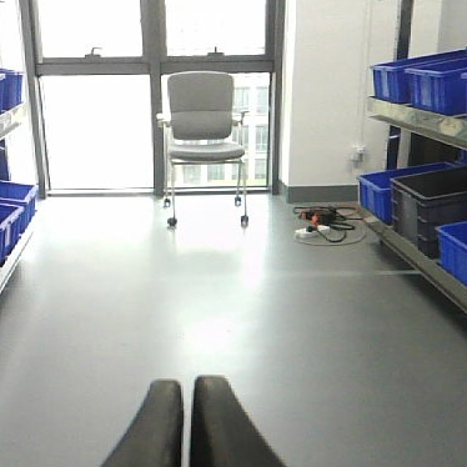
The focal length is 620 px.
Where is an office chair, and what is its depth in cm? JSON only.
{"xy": [205, 124], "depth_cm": 393.9}
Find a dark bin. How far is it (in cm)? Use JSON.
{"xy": [455, 199], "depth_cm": 236.7}
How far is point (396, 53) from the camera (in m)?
3.114
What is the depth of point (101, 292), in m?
2.682
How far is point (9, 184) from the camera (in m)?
2.891
